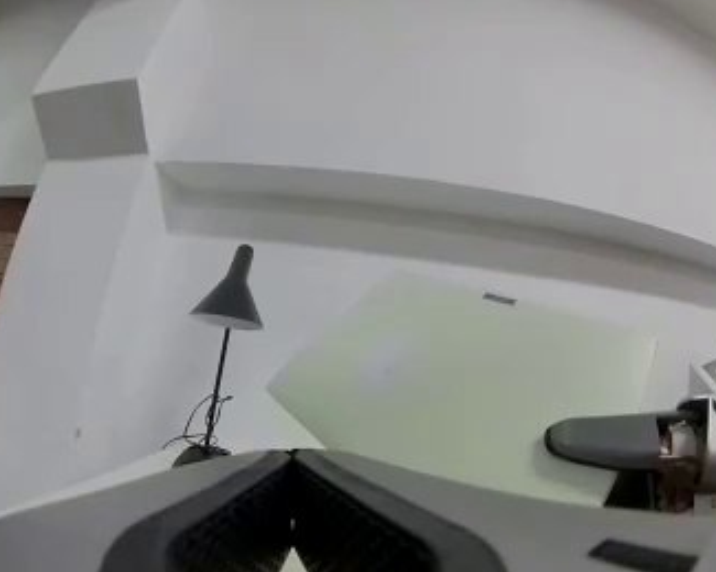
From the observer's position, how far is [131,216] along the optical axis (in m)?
0.725

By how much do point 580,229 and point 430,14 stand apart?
917 millimetres

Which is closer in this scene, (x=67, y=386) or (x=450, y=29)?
(x=67, y=386)

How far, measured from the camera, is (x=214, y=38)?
37.17 inches

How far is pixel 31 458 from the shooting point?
53.3 cm

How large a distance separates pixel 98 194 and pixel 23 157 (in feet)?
1.916

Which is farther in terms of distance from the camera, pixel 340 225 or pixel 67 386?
pixel 340 225

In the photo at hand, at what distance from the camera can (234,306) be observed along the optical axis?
0.579m

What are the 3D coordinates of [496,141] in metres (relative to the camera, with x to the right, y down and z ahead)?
(0.401, -0.399, 0.890)

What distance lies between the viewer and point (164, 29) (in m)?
0.705

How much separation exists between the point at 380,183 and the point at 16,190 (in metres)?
1.319

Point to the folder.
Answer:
(465, 377)

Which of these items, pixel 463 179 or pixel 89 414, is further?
pixel 463 179

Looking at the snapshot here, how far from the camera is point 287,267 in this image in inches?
36.17

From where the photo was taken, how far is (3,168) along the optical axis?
0.797 metres

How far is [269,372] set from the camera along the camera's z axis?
843 millimetres

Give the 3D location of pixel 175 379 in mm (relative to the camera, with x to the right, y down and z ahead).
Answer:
(-495, 266, 810)

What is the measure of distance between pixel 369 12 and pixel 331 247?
0.901m
